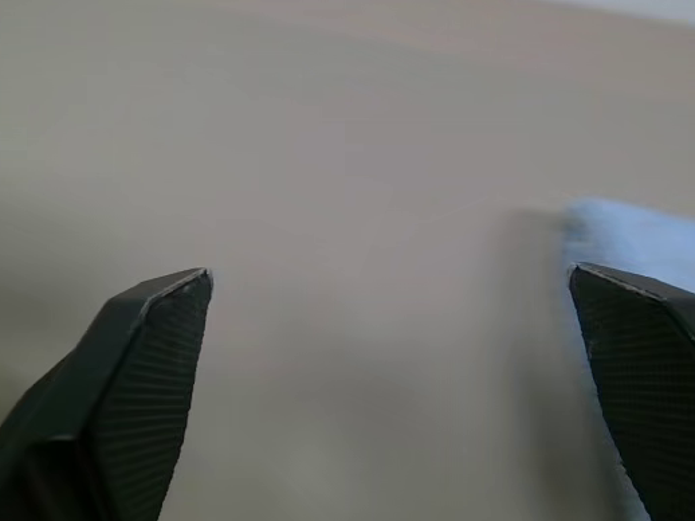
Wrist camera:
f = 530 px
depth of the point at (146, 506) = 7.1 centimetres
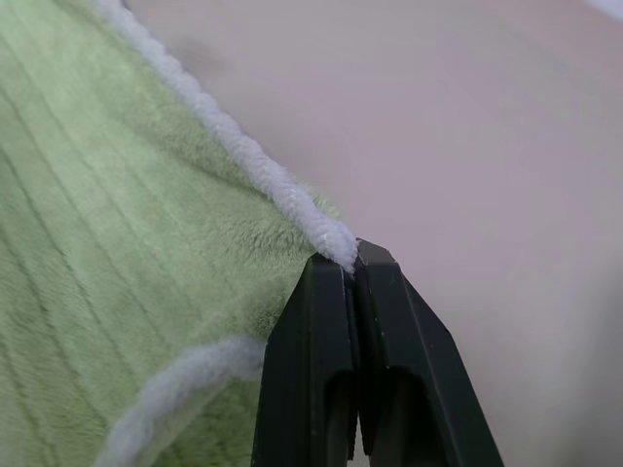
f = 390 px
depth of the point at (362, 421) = 6.7 centimetres
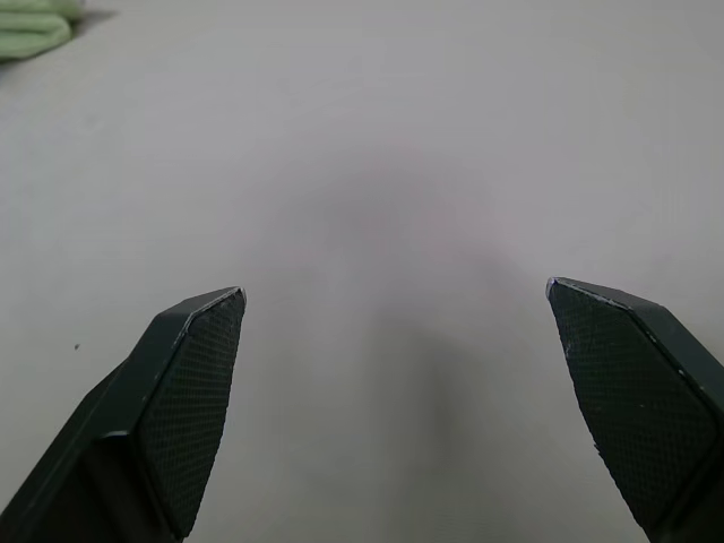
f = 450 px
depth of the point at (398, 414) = 12.7 centimetres
